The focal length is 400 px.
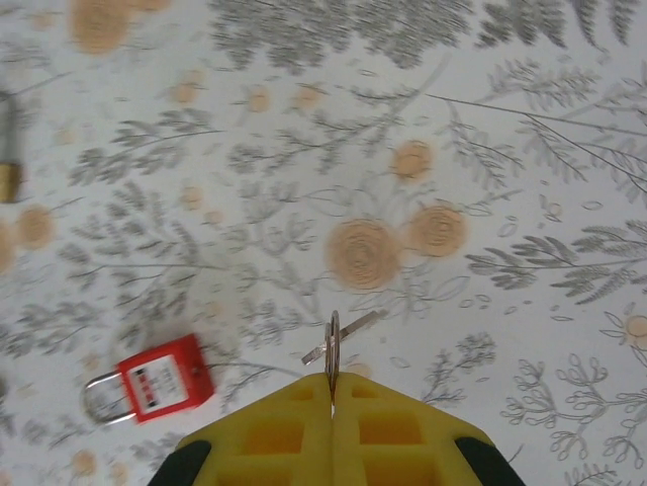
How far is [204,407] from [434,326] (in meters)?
0.147

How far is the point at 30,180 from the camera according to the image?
0.262 meters

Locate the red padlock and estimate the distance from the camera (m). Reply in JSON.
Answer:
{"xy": [164, 379], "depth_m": 0.223}

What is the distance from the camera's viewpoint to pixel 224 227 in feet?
0.761

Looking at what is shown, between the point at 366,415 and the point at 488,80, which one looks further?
the point at 488,80

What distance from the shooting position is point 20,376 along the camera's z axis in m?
0.272

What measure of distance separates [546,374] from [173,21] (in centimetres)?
28.5

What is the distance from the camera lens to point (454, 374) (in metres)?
0.207

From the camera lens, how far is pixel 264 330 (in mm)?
229

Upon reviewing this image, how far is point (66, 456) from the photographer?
267 millimetres

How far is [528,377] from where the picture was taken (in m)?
0.199

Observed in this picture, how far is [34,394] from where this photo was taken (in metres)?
0.270

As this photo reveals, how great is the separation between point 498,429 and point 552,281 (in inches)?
3.20

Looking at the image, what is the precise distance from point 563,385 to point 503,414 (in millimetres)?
33

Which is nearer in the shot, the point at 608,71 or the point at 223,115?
the point at 608,71

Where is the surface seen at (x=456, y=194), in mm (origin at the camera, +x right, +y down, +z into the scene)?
(67, -24, 202)

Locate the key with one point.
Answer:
(343, 334)

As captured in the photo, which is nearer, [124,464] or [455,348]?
[455,348]

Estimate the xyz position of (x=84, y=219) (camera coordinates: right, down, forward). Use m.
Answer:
(-0.157, -0.015, 0.254)
